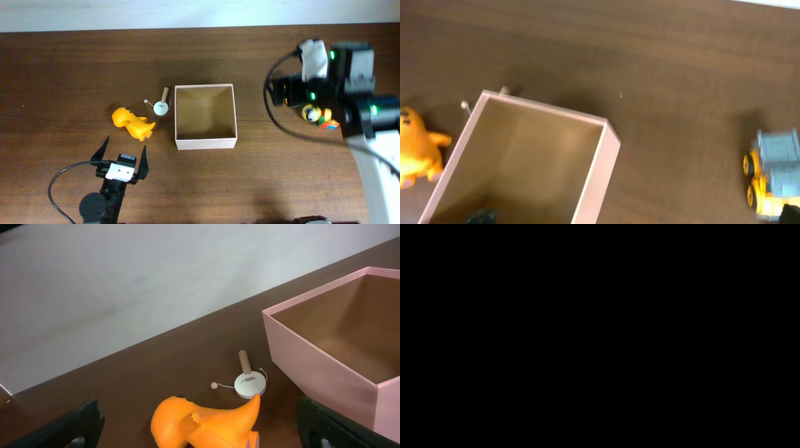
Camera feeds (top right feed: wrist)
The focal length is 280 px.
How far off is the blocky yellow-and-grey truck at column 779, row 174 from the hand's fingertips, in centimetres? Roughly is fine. approx. 28 centimetres
